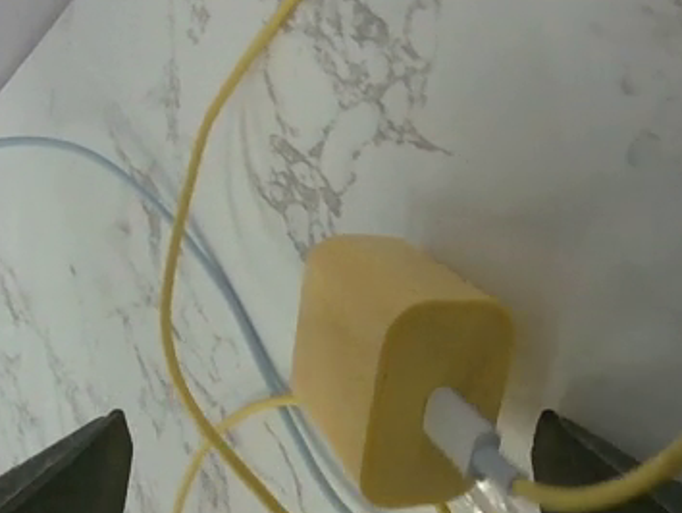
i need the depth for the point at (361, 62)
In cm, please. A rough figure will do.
Roughly 18 centimetres.
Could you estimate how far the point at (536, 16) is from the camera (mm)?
I'd say 148 millimetres.
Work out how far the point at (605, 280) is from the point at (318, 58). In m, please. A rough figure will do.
Just about 0.09 metres.
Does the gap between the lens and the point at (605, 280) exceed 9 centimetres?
Yes
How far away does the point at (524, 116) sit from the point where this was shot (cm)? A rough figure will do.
Roughly 15 centimetres from the viewpoint.
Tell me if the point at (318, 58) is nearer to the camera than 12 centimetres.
No
